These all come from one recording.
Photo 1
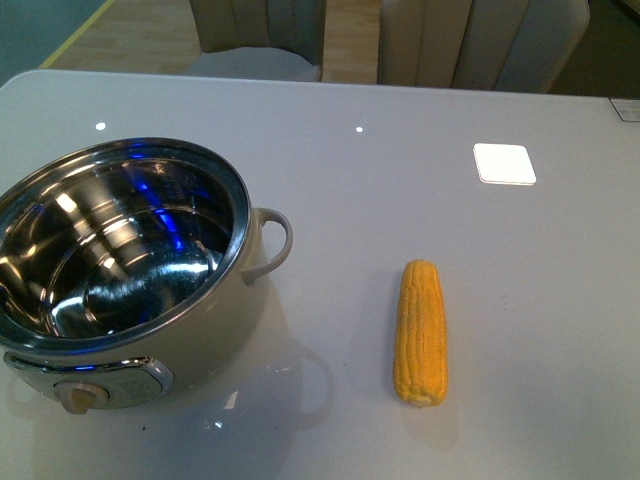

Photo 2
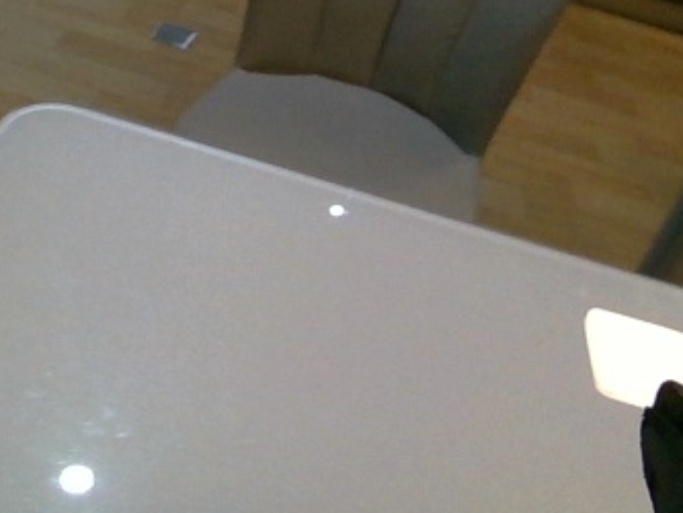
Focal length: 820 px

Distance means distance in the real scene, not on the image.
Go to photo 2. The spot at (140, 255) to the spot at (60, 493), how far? 190 mm
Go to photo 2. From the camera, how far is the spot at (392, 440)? 504 mm
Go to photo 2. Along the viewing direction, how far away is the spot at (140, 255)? 555 mm
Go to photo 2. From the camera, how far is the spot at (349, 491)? 468 mm
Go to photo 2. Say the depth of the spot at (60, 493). 410 mm
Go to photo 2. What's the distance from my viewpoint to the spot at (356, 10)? 1364 mm
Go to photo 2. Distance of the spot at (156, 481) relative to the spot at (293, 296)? 178 mm
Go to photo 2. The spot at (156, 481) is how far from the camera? 434 mm
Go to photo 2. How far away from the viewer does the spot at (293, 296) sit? 571 mm
